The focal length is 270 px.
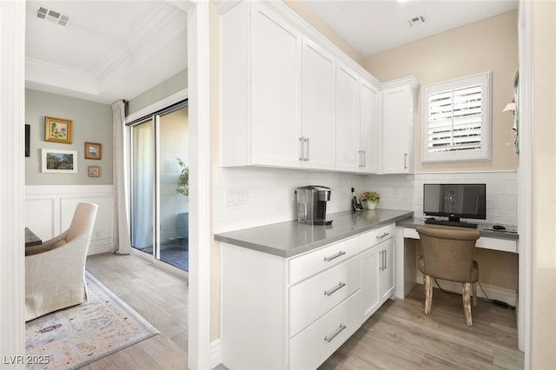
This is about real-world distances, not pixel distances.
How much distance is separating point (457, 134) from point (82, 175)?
554 cm

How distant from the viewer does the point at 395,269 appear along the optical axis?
2.95 m

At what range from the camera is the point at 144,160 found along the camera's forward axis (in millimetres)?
4578

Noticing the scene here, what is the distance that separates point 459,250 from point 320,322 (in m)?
1.46

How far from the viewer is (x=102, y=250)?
15.8 ft

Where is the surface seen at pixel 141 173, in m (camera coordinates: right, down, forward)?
(-2.34, -0.20, 4.68)

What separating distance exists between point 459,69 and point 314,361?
3381 millimetres

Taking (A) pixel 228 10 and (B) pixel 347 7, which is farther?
(B) pixel 347 7

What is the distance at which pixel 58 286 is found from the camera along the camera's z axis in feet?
8.61

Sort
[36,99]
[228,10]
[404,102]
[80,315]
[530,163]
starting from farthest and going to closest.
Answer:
1. [36,99]
2. [404,102]
3. [80,315]
4. [228,10]
5. [530,163]

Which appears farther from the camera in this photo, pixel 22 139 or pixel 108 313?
pixel 108 313

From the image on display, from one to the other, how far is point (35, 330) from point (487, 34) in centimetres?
525

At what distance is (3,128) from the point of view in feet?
3.83

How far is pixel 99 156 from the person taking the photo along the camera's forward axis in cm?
477

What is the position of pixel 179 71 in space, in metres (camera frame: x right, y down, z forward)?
(-1.28, -1.48, 3.56)

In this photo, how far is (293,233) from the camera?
197cm

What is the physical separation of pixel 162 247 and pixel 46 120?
8.71 feet

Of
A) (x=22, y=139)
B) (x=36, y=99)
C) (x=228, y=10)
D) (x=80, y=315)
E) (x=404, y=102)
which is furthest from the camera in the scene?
(x=36, y=99)

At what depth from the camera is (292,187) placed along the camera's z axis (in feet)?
8.57

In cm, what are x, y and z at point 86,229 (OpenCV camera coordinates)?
(-194, 45, 277)

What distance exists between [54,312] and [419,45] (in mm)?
4970

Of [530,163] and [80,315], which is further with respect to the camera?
[80,315]

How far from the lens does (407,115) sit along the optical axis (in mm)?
3264
